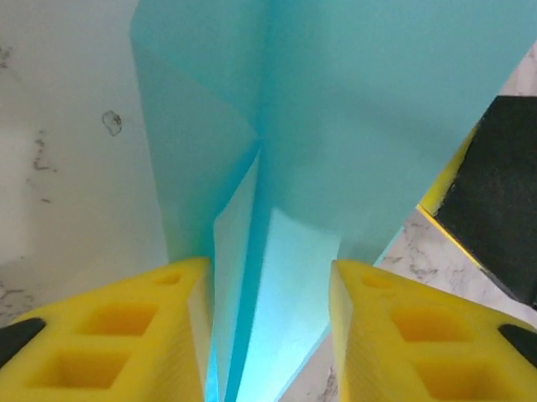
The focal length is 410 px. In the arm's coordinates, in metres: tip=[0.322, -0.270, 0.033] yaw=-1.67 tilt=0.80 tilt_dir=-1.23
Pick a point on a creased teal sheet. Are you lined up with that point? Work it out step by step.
Creased teal sheet: pixel (324, 43)
Where the gripper would land if it went straight down: (224, 253)
Offset right in the picture ≈ 0.024 m
Offset up in the picture ≈ 0.054 m
Picture right, in the arm's axes = (cos(yaw), sin(yaw)) = (cos(-1.67), sin(-1.67)) = (-0.099, -0.995)
Picture up, in the arm's axes = (-sin(yaw), cos(yaw)) = (0.995, -0.099)
Move = offset right × picture right + offset up × picture up = 0.024 × (-0.099, -0.995) + 0.054 × (0.995, -0.099) = (0.051, -0.029) m
Target = tip + move = (0.322, -0.270) + (0.051, -0.029) = (0.373, -0.299) m
Distance to move = √(0.051² + (-0.029)²) = 0.059 m
Lined up (within 0.02 m)? 0.059 ≥ 0.02, so no
